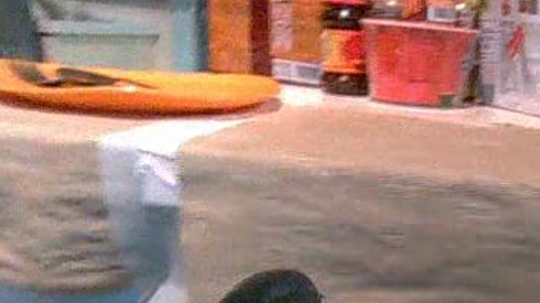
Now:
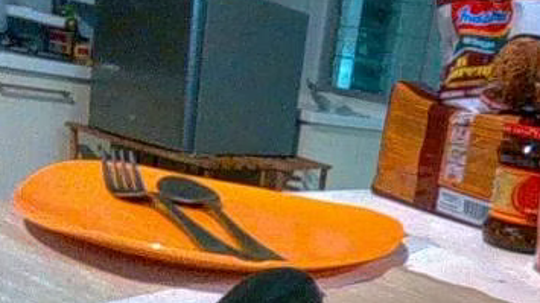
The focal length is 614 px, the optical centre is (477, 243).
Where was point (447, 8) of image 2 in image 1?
out of view
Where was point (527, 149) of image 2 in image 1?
[344, 14]
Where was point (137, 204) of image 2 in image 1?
[54, 87]
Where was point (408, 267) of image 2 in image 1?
[290, 104]
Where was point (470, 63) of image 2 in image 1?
out of view
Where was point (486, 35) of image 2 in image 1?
out of view
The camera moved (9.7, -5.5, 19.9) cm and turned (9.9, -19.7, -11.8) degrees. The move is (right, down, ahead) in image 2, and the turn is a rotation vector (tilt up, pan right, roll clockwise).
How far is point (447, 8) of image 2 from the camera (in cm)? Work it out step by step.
In image 1: out of view, so can't triangulate
Depth by eye ≈ 62.1 cm
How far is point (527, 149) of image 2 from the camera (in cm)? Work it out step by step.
In image 1: (344, 14)
Lens distortion: small
Corrected for the turn = (344, 14) rotated by (-9.9, 19.7, 11.8) degrees = (594, 130)
Disparity in x = 594 − 527 = 67 px
Pixels from centre = 594 − 477 = 117 px
Depth = (focal length × move right − pixels from centre × move ahead) ÷ disparity = (614 × 9.7 − 117 × 19.9) ÷ 67 = (5955.8 − 2328.3) ÷ 67 = 3627.5 ÷ 67 = 54.1 cm
